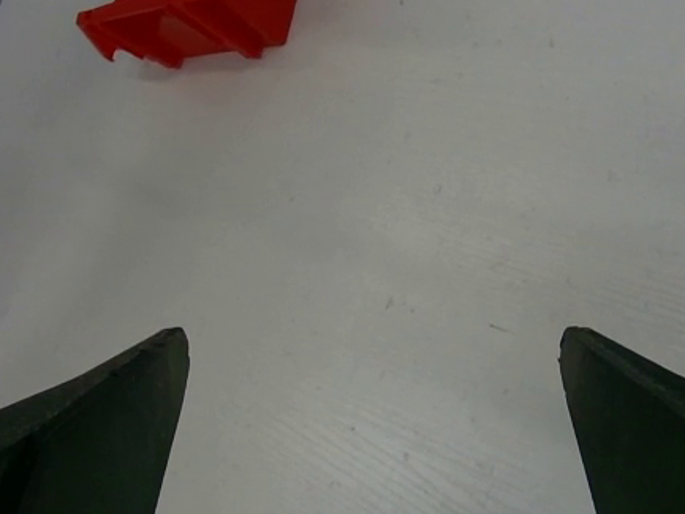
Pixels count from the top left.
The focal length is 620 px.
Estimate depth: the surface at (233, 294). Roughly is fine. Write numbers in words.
three hundred ninety-eight millimetres
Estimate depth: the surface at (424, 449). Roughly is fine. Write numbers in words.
two hundred ninety-six millimetres
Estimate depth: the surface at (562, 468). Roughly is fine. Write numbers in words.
two hundred fifty-seven millimetres
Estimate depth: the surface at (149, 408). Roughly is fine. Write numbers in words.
one hundred twenty-six millimetres
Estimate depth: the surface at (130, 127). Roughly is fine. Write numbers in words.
five hundred fourteen millimetres
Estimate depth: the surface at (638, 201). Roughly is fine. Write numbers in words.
two hundred sixty-six millimetres
